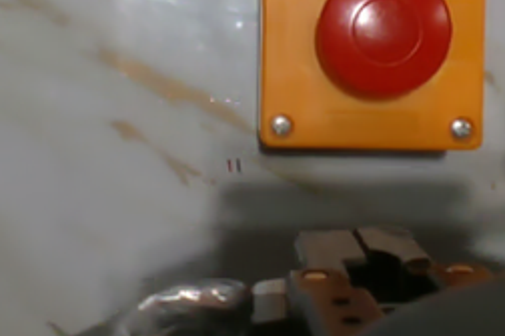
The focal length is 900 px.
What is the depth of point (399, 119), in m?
0.297
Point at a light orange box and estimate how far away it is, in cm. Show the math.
Position in the image: (375, 29)
Endpoints: (260, 28), (483, 31)
Span in pixels = √((483 - 260)² + (31 - 28)²) = 223 px
Actual span ≈ 7.2 cm
Depth = focal length × actual span / span in pixels = 900 × 7.2 / 223 = 29.1 cm
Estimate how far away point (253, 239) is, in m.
0.365
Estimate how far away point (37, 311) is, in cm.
36.8
